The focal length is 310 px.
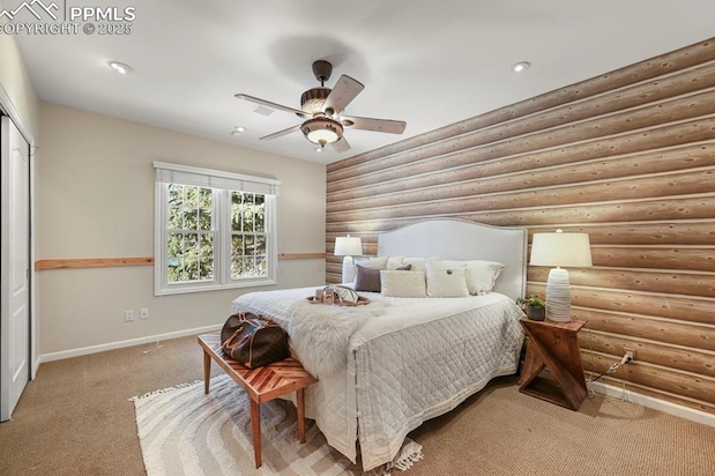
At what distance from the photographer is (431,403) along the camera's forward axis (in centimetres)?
202

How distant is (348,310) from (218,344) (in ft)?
3.50

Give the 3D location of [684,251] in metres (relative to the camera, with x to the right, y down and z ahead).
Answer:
(2.29, 0.09, 2.18)

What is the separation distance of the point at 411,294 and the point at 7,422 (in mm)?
2994

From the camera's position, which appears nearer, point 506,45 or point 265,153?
point 506,45

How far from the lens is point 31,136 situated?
2.73 m

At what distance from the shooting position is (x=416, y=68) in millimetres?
2524

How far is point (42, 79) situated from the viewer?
8.95 ft

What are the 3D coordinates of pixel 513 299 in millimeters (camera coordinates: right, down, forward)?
(1494, 594, 2987)

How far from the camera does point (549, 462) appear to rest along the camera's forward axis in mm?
1747

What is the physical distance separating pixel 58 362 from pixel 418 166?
4.43 metres

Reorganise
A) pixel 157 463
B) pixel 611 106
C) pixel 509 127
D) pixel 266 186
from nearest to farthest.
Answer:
1. pixel 157 463
2. pixel 611 106
3. pixel 509 127
4. pixel 266 186

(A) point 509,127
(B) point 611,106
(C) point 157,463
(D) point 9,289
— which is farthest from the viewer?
(A) point 509,127

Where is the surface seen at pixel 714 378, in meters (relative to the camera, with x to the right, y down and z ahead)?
(2.39, 0.94, 2.07)

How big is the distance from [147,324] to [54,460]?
216cm

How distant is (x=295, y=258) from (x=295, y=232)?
0.41 m

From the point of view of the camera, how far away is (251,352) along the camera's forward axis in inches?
77.7

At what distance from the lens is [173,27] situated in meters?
2.09

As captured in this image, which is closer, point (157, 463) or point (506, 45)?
point (157, 463)

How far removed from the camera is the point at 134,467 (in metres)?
1.71

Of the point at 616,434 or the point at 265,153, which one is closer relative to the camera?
the point at 616,434

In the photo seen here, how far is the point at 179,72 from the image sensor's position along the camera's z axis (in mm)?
2621

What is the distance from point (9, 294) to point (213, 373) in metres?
1.54
